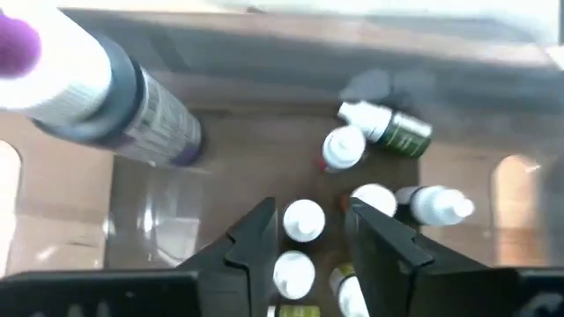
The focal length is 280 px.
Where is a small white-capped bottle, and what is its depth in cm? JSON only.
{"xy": [441, 207], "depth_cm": 12.4}
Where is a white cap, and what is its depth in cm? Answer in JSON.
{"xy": [57, 92], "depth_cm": 6.9}
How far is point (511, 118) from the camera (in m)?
0.165
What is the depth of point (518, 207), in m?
0.159
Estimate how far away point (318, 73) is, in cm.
15.4
